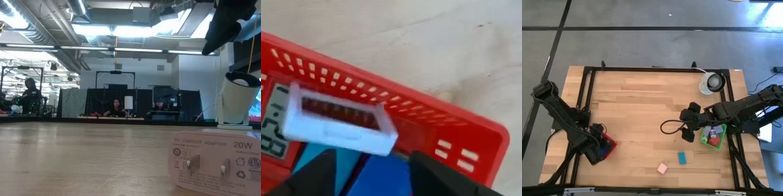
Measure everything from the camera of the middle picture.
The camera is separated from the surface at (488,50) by 209 mm.
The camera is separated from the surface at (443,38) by 200 mm.
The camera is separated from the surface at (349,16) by 183 mm.
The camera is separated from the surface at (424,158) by 99 mm.
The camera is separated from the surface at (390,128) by 152 mm.
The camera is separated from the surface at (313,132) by 132 mm.
